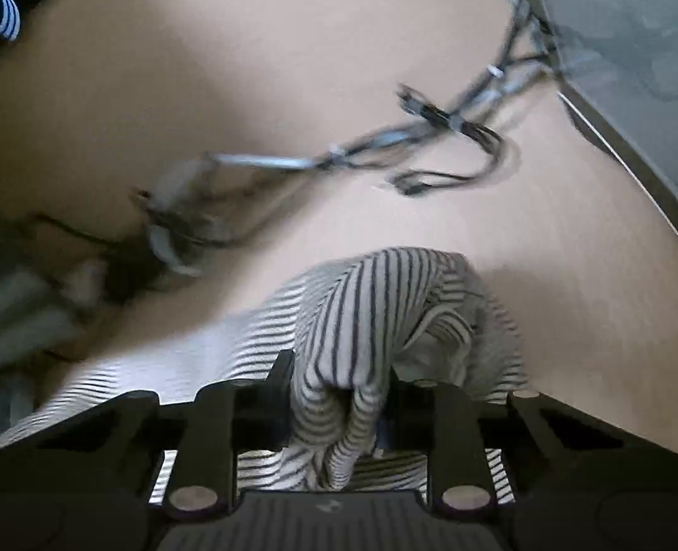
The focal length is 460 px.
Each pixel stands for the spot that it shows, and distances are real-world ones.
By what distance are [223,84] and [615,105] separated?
1.003 feet

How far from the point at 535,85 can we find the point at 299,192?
0.757 ft

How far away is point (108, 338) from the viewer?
417mm

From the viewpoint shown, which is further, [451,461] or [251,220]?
[251,220]

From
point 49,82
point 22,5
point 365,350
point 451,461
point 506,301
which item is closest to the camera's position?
point 451,461

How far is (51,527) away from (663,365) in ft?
0.739

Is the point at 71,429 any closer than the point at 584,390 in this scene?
Yes

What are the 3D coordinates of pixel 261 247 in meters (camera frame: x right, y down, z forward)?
(-0.066, -0.023, 0.391)

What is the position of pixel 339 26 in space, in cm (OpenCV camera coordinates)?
(0.1, -19.8, 33.4)

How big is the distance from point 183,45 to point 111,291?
25.8 cm

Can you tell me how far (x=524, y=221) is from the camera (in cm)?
27.3

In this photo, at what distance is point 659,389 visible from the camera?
0.167 metres

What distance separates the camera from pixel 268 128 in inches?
15.65

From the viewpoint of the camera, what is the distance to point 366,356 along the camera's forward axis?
10.4 centimetres

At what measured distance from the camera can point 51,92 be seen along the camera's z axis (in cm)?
35.9

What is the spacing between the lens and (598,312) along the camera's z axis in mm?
209

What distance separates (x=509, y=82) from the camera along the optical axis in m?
0.326

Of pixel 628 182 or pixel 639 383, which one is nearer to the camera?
pixel 639 383

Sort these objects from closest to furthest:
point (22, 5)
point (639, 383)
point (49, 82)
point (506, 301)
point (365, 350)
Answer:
point (365, 350) → point (639, 383) → point (506, 301) → point (22, 5) → point (49, 82)

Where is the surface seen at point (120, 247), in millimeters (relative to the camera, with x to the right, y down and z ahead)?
(-232, -28, 455)

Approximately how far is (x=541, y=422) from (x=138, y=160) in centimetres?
43.5

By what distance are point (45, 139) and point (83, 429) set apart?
44.2 centimetres

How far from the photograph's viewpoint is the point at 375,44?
34.5cm
